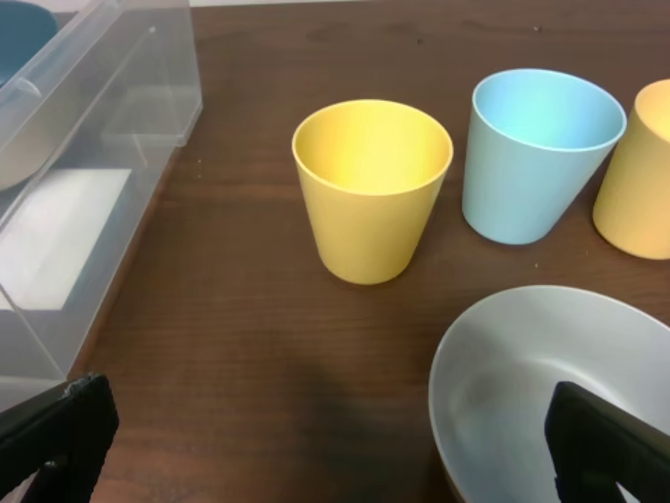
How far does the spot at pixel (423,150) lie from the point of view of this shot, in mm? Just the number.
235
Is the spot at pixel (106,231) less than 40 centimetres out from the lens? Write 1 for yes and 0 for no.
1
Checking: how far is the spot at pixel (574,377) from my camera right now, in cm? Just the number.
22
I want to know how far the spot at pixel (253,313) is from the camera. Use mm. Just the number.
248
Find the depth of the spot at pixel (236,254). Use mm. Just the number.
275
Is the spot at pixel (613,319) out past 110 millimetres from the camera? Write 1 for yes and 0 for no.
1
